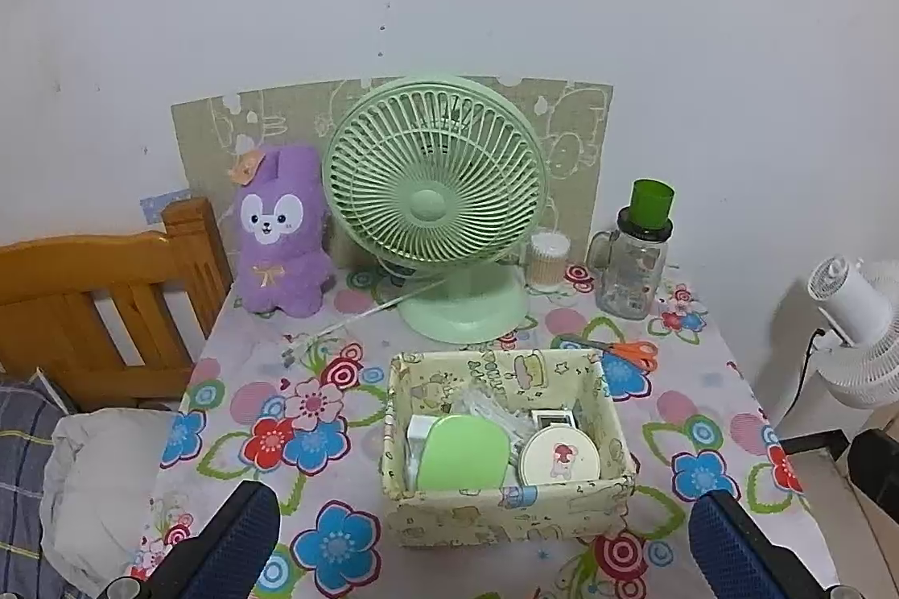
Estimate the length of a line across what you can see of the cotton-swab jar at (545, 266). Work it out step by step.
Physical span: about 8.6 cm
Endpoints: (542, 290), (550, 230)
Span in pixels = sqrt((550 - 542)^2 + (290 - 230)^2) = 61 px
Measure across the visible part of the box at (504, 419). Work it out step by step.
Physical span: about 17.7 cm
Endpoints: (501, 350), (511, 541)
Span in pixels = sqrt((511 - 501)^2 + (541 - 350)^2) = 191 px
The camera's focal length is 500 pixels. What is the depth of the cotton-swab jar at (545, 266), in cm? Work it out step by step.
Depth = focal length * physical span / span in pixels = 500 * 8.6 / 61 = 70.5 cm
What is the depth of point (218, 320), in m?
0.636
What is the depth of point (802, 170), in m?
0.680
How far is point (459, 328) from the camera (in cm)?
62.3
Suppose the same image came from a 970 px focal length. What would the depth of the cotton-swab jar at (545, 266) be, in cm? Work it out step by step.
Depth = focal length * physical span / span in pixels = 970 * 8.6 / 61 = 136.8 cm
